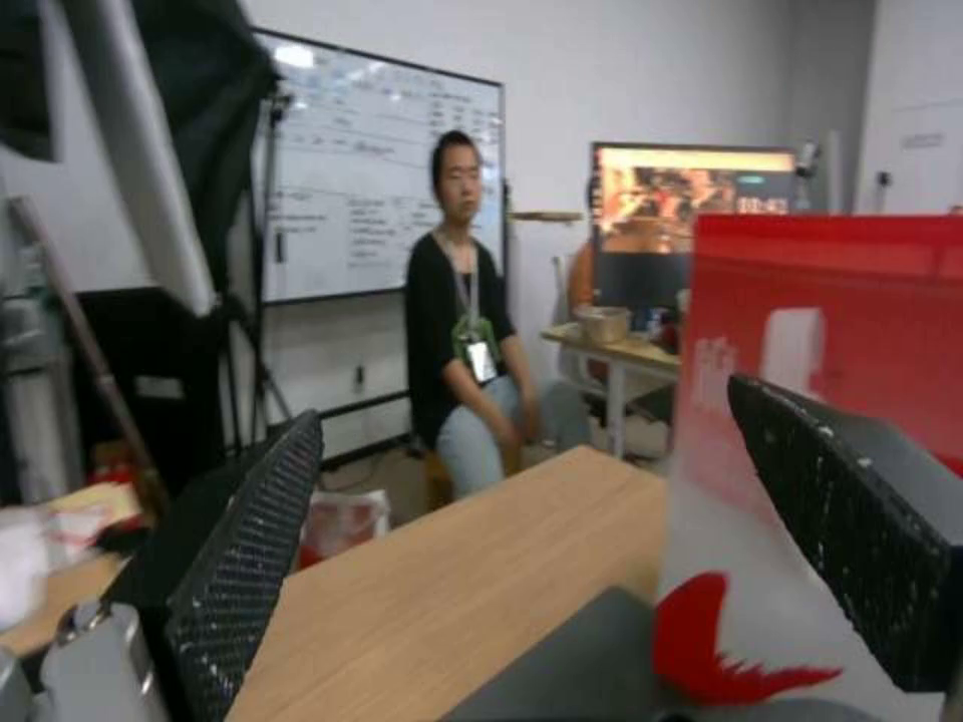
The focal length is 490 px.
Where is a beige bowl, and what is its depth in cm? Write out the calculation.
Location: (603, 322)
Edges: (581, 325), (629, 325)
Apparent size = 629 - 581 = 48 px
Physical size ≈ 15.4 cm
Depth = focal length * physical size / apparent size = 490 * 15.4 / 48 = 157.2 cm
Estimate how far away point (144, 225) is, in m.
1.00
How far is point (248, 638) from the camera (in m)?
0.09
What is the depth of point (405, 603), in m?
0.51
